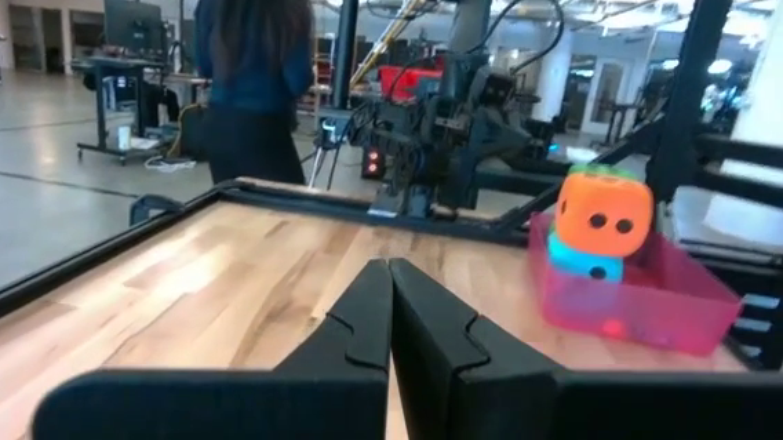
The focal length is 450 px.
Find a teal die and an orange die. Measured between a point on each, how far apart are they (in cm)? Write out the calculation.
Teal die: pixel (575, 262), depth ~ 51.8 cm
Orange die: pixel (607, 202), depth ~ 48.1 cm
Gap across the image ~ 7.3 cm
Depth gap = 51.8 - 48.1 = 3.7 cm
Distance = sqrt(gap across the image**2 + depth gap**2) = sqrt(7.3**2 + 3.7**2) = 8.2 cm
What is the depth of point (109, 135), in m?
4.89
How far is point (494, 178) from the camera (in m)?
1.07
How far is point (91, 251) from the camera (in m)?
0.54
